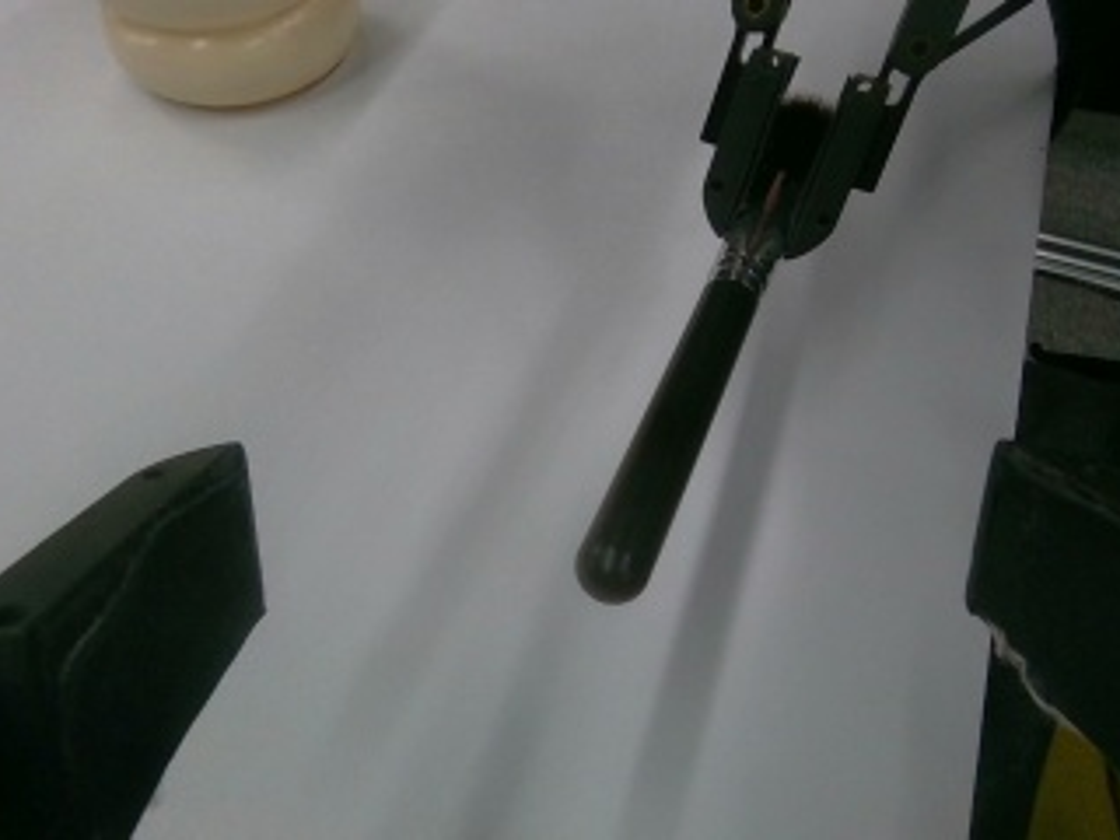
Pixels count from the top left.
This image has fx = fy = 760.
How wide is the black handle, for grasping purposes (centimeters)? 1.1 centimetres.
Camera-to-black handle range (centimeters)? 12.3 centimetres.
